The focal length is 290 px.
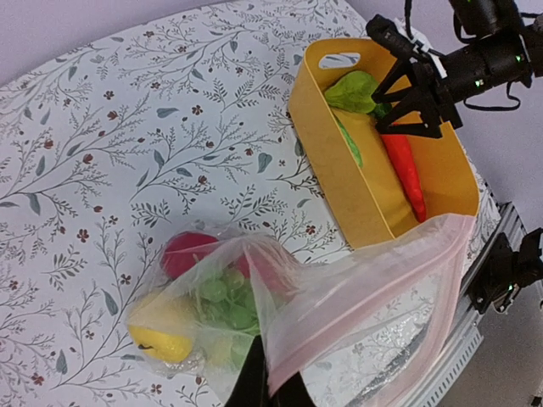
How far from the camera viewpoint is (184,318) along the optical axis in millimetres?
253

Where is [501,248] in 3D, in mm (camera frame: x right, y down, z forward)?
(502, 106, 480)

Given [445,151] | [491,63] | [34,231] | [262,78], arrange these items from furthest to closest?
[262,78] → [445,151] → [34,231] → [491,63]

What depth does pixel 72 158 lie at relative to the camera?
33.3 cm

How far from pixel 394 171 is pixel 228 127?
281mm

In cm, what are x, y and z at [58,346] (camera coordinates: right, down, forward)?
(-25.9, 18.1, 26.0)

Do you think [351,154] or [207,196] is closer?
[351,154]

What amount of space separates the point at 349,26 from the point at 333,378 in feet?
2.258

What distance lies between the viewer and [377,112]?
0.452 meters

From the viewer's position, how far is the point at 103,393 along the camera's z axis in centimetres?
25.9

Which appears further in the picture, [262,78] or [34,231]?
[262,78]

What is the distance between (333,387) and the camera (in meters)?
0.329

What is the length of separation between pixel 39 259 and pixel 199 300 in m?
0.231

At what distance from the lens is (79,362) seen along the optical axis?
0.262 metres

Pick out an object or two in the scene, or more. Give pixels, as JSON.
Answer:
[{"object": "zipper strip", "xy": [368, 298]}]

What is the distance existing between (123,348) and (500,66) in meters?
0.531

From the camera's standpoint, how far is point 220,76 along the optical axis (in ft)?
1.409

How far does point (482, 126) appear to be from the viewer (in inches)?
21.10
